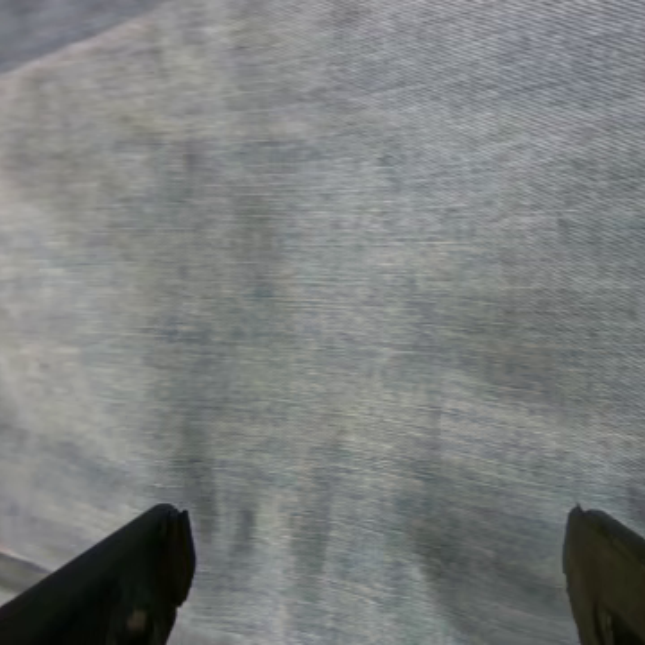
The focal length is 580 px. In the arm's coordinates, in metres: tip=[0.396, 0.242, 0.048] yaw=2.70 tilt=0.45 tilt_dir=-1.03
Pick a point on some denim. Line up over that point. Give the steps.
Denim: at (384, 269)
Spot straight below the gripper: (465, 417)
Offset right in the image ≈ -0.023 m
Offset up in the image ≈ 0.037 m
Image right, in the arm's axes = (cos(yaw), sin(yaw)) = (cos(2.70), sin(2.70)) = (-0.904, 0.427)
Image up, in the arm's axes = (-sin(yaw), cos(yaw)) = (-0.427, -0.904)
Move = offset right · image right + offset up · image up = -0.023 · (-0.904, 0.427) + 0.037 · (-0.427, -0.904) = (0.005, -0.043) m
Target = tip + move = (0.396, 0.242) + (0.005, -0.043) = (0.401, 0.199) m
Distance to move = √(0.005² + (-0.043)²) = 0.043 m
Lined up before moving (within 0.02 m)? 0.043 ≥ 0.02, so no
